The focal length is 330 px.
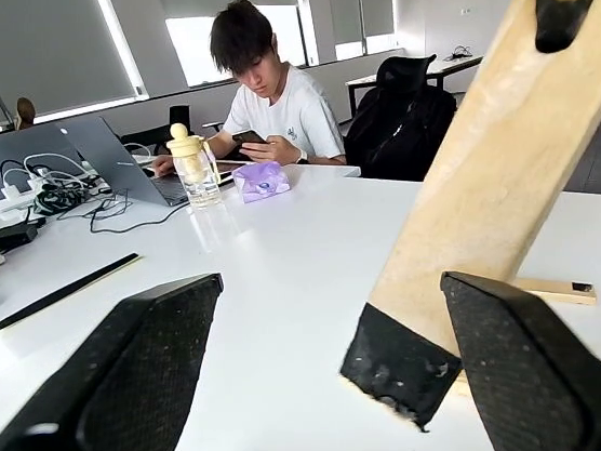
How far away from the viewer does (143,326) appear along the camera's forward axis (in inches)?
2.49

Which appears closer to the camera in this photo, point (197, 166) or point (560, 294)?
point (560, 294)

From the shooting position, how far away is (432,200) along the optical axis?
11.4 centimetres

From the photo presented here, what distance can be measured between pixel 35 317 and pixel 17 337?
46mm

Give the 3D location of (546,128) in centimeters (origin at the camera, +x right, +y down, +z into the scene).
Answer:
(7.2, -2.8, 9.6)

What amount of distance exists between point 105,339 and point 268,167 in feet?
2.453

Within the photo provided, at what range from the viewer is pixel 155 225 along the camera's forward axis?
29.92 inches

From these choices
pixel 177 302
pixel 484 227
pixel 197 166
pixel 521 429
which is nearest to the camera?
pixel 521 429

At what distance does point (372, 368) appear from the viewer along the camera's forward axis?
117 millimetres

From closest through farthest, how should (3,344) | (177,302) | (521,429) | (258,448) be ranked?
(521,429) → (177,302) → (258,448) → (3,344)

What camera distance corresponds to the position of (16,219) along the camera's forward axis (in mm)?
984

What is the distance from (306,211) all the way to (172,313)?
600 mm

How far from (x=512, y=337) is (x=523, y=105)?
7.4 centimetres

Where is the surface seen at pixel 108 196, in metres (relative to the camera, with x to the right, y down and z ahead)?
(-0.579, -0.084, 1.051)

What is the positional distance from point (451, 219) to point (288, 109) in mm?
1103

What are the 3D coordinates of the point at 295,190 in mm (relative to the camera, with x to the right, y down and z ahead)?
(-10, -80, 789)

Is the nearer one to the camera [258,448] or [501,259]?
[501,259]

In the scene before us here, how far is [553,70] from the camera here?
9.4cm

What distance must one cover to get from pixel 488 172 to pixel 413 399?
0.265 feet

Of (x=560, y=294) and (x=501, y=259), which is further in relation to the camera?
(x=560, y=294)

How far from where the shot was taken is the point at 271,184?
78.0cm

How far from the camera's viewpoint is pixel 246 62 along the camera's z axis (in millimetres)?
1037

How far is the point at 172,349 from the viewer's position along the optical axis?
71 mm
